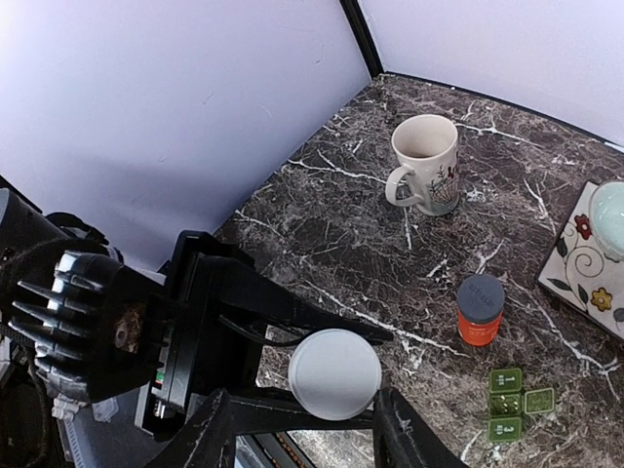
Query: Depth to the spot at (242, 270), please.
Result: 5.5 inches
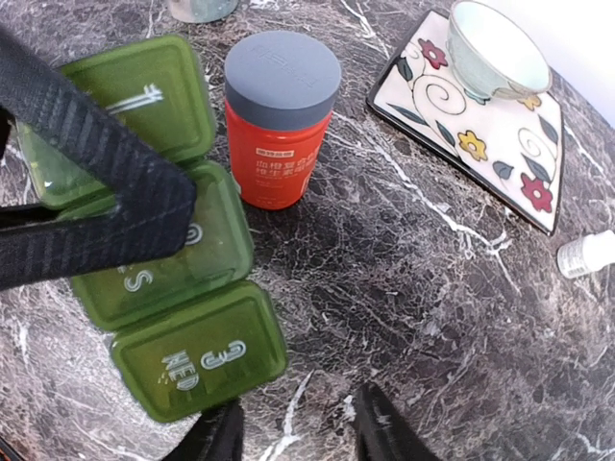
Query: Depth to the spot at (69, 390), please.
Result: 6.4 inches
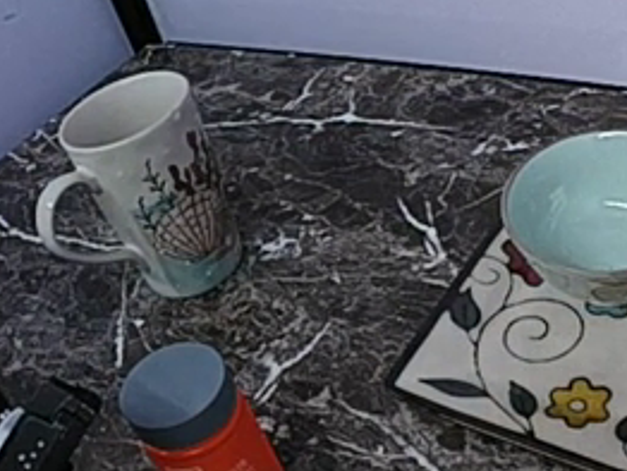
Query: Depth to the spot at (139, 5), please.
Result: 38.0 inches
